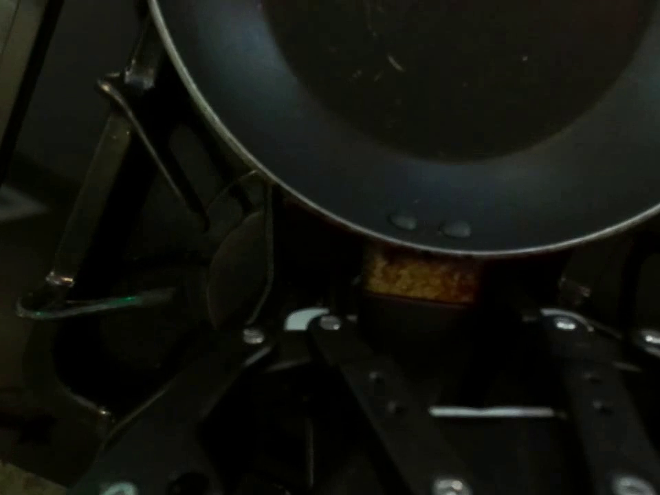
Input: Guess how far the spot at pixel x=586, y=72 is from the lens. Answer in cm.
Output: around 17.2 cm
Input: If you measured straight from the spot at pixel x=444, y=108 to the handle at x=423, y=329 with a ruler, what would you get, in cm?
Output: around 7.8 cm
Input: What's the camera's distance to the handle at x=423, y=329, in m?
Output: around 0.154 m
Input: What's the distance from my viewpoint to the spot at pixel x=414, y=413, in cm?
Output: around 8.7 cm
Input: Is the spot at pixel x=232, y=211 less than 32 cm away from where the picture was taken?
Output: yes
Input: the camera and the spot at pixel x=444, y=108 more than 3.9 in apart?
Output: yes
